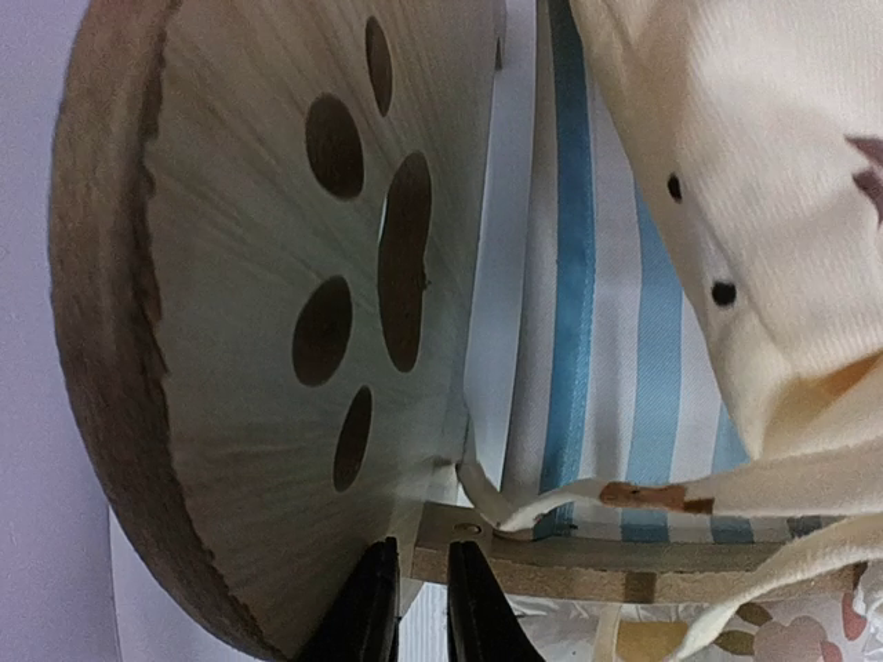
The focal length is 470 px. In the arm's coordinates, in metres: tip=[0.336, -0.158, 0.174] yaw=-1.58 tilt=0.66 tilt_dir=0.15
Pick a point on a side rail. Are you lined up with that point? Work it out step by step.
Side rail: pixel (621, 559)
Going straight down, the gripper lands at: (450, 514)
Error right in the picture ≈ 0.059 m
Error up in the picture ≈ -0.018 m
Picture right, in the arm's axes = (cos(yaw), sin(yaw)) = (cos(-1.58), sin(-1.58)) = (-0.009, -1.000)
Picture up, in the arm's axes = (-sin(yaw), cos(yaw)) = (1.000, -0.009)
Move = error right × picture right + error up × picture up = 0.059 × (-0.009, -1.000) + (-0.018) × (1.000, -0.009) = (-0.019, -0.059) m
New position = tip + move = (0.336, -0.158) + (-0.019, -0.059) = (0.317, -0.217) m
Length of the move = √((-0.019)² + (-0.059)²) = 0.062 m
Lined up (within 0.02 m)? 0.062 ≥ 0.02, so no
